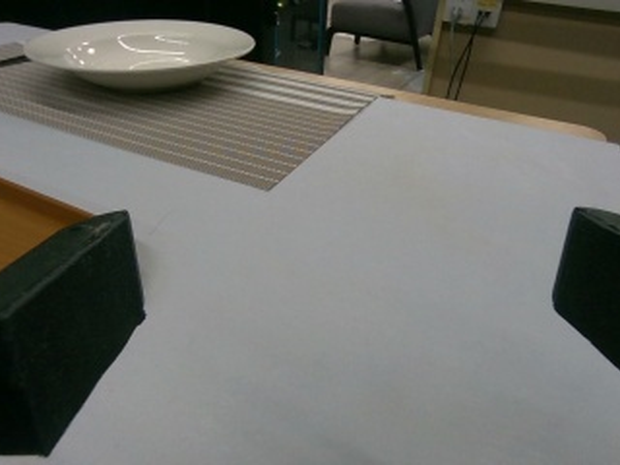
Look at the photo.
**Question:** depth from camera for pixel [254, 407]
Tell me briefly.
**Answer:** About 145mm.

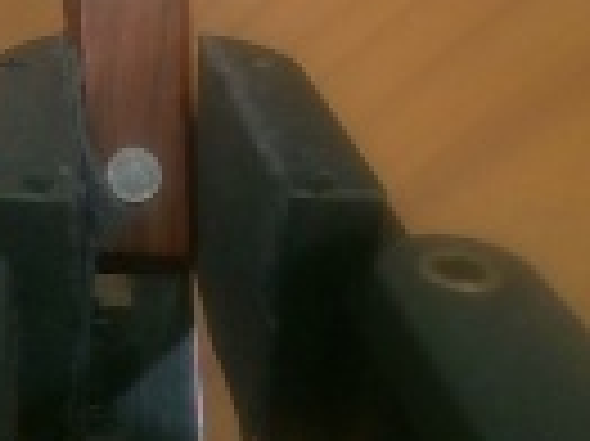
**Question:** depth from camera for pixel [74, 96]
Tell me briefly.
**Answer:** About 91mm.

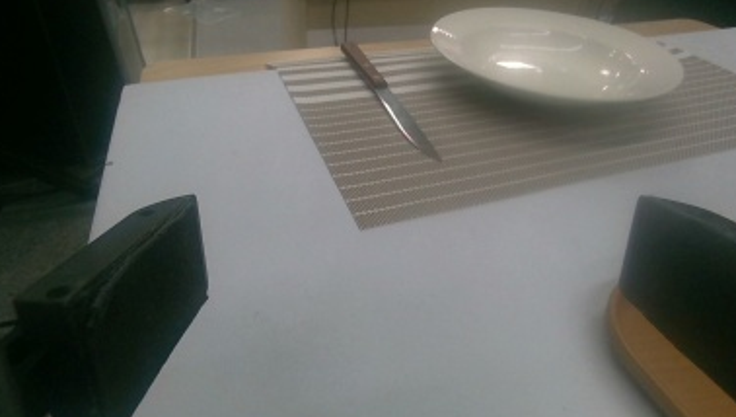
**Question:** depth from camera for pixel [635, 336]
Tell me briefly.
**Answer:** About 186mm.

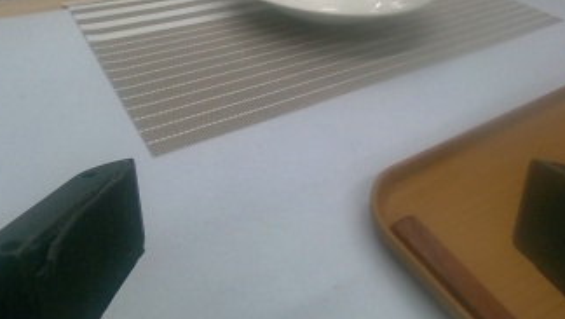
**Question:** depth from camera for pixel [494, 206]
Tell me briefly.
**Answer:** About 208mm.

